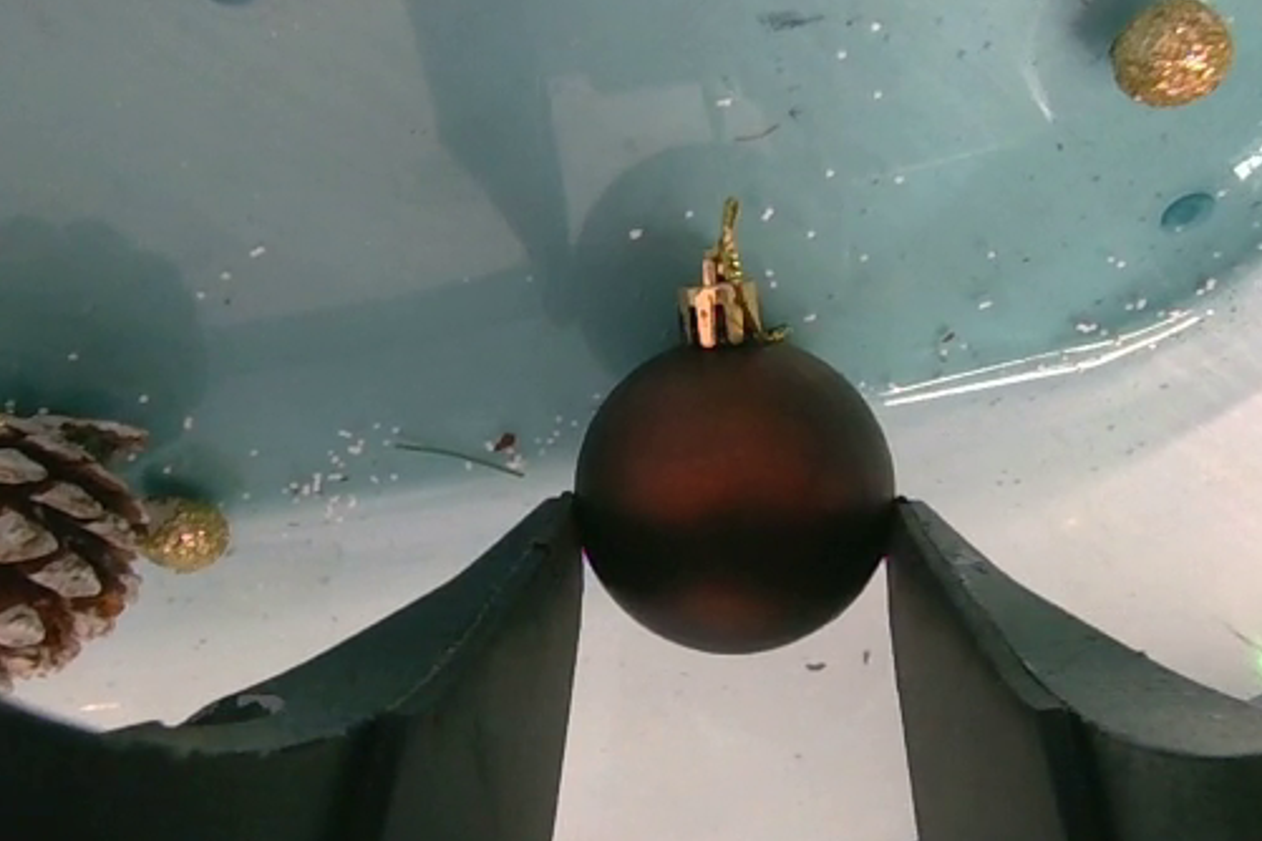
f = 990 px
Mirror the photo across its vertical centre line. From the pine cone, which way is the glossy brown bauble now, right or left?
Answer:
left
If the photo were rotated 90 degrees clockwise, which would be further left: the glossy brown bauble or the glittery gold ornament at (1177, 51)?
Answer:
the glossy brown bauble
If only a small patch of counter is free, is the glossy brown bauble the worse one to put there rather than the glittery gold ornament?
Answer:
yes
In the camera's image, would moving the pine cone straight to the right head it toward the glossy brown bauble?
Answer:
yes
If the photo were rotated a quarter turn clockwise, would the glittery gold ornament end up nearer the bottom or top?
Answer:
bottom
Which half of the frame is the worse place to drop a tool that must not touch the glittery gold ornament, left or right?
Answer:
right
